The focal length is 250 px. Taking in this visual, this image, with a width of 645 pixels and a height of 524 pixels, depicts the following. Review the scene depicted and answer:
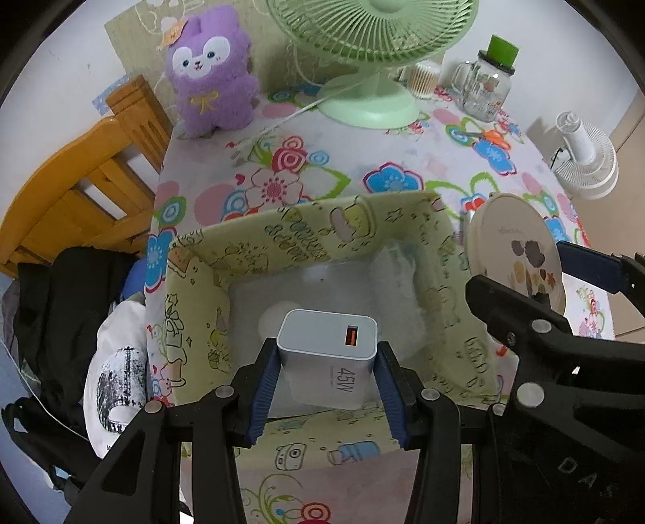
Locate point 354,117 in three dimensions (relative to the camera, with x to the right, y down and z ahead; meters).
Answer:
(0.044, -0.244, 0.309)

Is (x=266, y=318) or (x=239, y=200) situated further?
(x=239, y=200)

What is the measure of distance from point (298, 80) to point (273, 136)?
17.2 cm

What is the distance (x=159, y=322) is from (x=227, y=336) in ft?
0.33

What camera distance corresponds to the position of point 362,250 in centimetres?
21.0

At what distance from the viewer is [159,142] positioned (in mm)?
335

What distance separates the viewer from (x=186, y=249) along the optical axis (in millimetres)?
155

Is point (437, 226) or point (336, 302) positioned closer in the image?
point (437, 226)

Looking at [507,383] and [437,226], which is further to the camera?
[507,383]

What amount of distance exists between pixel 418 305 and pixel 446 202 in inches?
6.40

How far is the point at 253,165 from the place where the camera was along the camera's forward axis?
29.4 cm

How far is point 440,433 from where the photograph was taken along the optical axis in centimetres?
5.5

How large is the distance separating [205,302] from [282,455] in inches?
4.94

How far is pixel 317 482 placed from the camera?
18.1cm

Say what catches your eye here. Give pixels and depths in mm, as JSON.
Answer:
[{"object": "white charger", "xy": [329, 355], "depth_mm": 107}, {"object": "yellow-green fabric box", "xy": [194, 323], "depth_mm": 156}]

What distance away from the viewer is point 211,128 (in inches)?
12.24

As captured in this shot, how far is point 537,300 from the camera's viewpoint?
0.296 ft

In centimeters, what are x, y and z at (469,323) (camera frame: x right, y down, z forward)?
(9.2, 2.7, 13.8)
